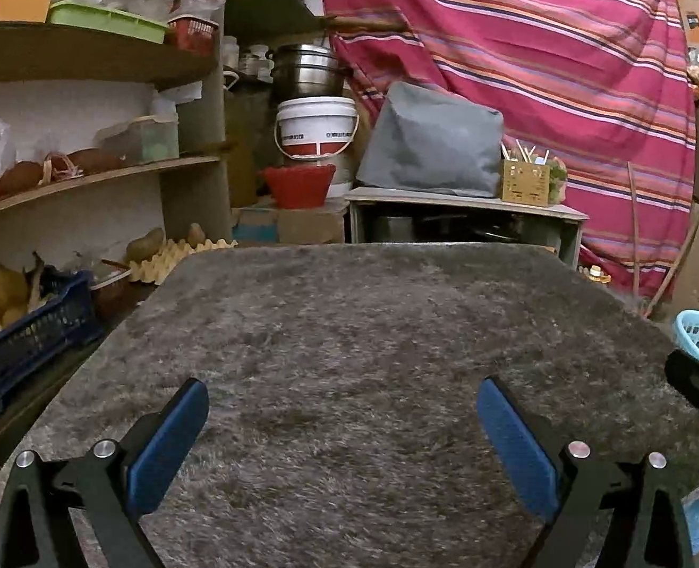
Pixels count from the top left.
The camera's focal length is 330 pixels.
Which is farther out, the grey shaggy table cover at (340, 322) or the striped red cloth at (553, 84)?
Probably the striped red cloth.
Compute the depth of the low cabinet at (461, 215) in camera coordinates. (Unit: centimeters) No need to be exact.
About 105 cm.
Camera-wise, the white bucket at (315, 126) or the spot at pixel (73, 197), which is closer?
The nearer one is the spot at pixel (73, 197).
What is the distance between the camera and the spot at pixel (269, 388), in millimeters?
264 mm or so.
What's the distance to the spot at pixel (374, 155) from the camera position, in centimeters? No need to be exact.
Around 110 cm.
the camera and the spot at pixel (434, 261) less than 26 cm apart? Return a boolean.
false
